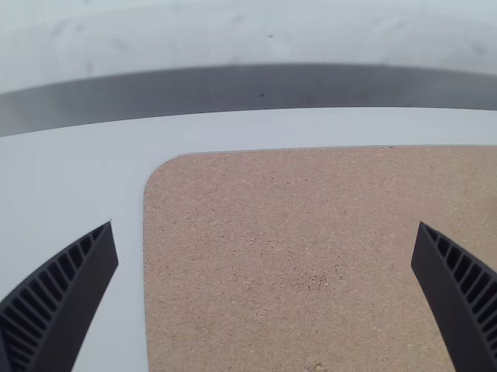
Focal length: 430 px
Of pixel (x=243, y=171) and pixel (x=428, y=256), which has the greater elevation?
The one that's higher is pixel (x=428, y=256).
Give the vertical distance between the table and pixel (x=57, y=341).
Measured up from the table, pixel (x=57, y=341) is at 21.0 centimetres.
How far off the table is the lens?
The lens's height over the table is 30.5 centimetres.
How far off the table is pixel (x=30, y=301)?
Pixel (x=30, y=301) is 21.3 centimetres above the table.
